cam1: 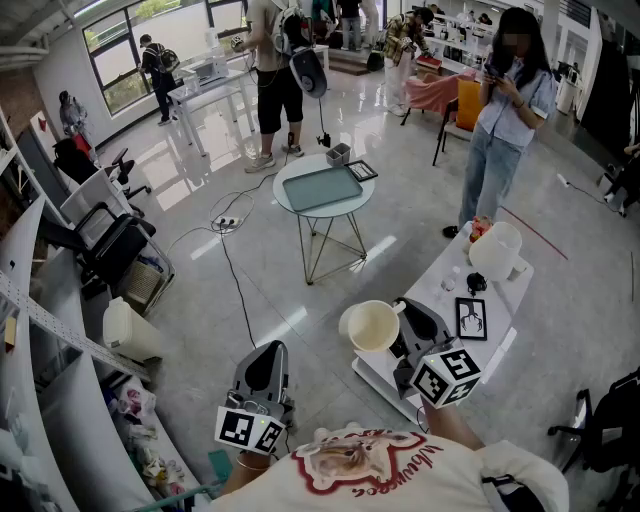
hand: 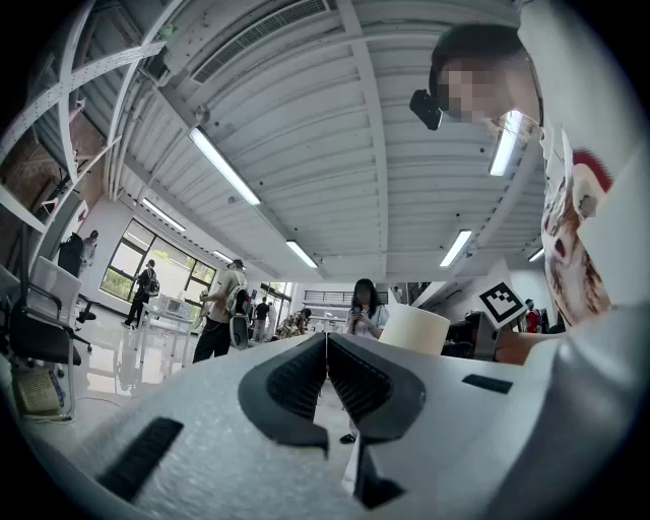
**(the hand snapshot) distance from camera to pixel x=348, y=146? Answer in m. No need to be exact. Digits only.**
1.6

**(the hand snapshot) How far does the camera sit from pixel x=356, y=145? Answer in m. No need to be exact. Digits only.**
1.5

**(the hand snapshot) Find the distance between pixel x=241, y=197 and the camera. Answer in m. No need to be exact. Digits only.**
2.4

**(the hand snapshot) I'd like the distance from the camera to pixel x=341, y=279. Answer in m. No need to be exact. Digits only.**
5.1

